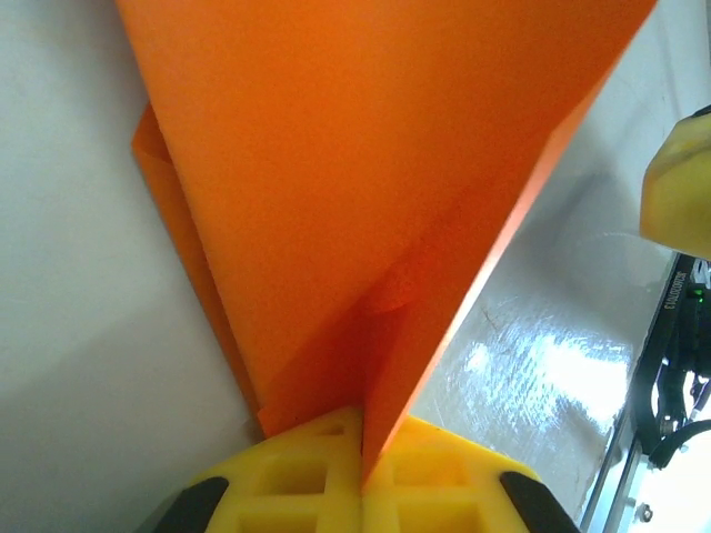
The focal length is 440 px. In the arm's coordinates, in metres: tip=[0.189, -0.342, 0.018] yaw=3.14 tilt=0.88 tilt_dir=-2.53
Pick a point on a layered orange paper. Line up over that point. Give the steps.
Layered orange paper: at (347, 156)
Spot straight below the gripper: (344, 421)
Gap right in the picture ≈ -0.018 m
Gap up in the picture ≈ 0.052 m
Picture right, in the arm's axes = (cos(yaw), sin(yaw)) = (cos(3.14), sin(3.14)) = (-1.000, 0.002)
Picture up, in the arm's axes = (-sin(yaw), cos(yaw)) = (-0.002, -1.000)
Move = gap right × picture right + gap up × picture up = -0.018 × (-1.000, 0.002) + 0.052 × (-0.002, -1.000) = (0.018, -0.052) m
New position = tip + move = (0.189, -0.342) + (0.018, -0.052) = (0.207, -0.394) m
Distance to move = √(0.018² + (-0.052)²) = 0.055 m
Lined up before the move (within 0.02 m)? 0.055 ≥ 0.02, so no
